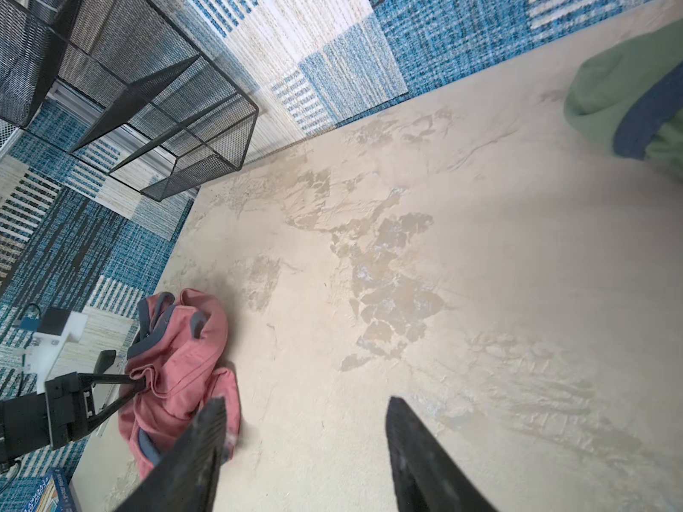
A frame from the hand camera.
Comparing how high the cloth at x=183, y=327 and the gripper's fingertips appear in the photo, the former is higher.
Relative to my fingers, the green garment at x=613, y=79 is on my right.
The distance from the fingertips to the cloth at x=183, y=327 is 35.6 centimetres.
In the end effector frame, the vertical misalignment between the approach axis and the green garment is 9.7 centimetres up.
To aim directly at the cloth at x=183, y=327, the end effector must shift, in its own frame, down.
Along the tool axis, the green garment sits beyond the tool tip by 13.0 centimetres.
